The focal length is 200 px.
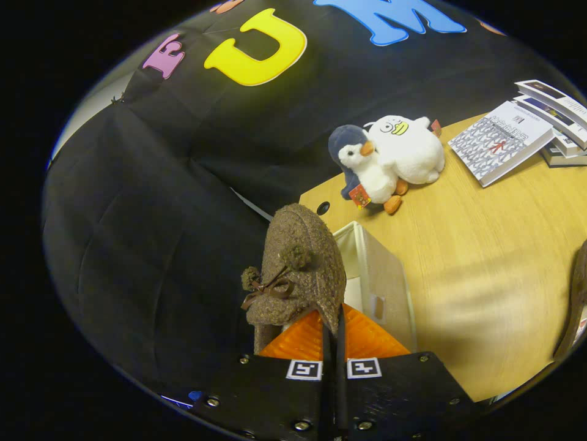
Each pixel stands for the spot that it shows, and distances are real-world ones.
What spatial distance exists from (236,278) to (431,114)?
103.3cm

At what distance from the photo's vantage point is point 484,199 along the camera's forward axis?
0.254 meters

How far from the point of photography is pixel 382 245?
0.283 meters

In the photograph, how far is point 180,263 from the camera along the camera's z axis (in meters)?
0.721

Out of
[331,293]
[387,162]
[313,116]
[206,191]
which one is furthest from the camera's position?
[206,191]

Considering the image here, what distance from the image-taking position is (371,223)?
1.553 feet

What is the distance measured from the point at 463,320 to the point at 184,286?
0.892 meters

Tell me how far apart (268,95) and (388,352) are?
2.339 ft

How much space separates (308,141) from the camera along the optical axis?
2.149 ft

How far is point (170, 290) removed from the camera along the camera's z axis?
64.7 cm

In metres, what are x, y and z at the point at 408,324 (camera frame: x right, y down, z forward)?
(0.174, 0.194, 0.241)

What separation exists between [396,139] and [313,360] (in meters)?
0.439

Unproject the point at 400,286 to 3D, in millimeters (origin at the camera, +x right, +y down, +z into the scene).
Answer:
(172, 126, 281)

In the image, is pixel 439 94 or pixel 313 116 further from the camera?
pixel 313 116

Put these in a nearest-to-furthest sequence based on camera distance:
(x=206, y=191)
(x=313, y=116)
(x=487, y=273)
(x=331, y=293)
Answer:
(x=331, y=293) < (x=487, y=273) < (x=313, y=116) < (x=206, y=191)

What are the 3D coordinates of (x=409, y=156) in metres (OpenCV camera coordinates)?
(0.232, -0.157, 0.344)

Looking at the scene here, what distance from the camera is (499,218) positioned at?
214 millimetres

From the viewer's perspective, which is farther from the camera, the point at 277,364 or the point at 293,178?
the point at 293,178

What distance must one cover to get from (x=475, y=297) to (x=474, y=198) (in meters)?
0.224

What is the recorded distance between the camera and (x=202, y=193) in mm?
860

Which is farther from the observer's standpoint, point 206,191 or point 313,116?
point 206,191

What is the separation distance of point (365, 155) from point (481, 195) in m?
0.260

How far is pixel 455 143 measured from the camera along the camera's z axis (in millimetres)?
335
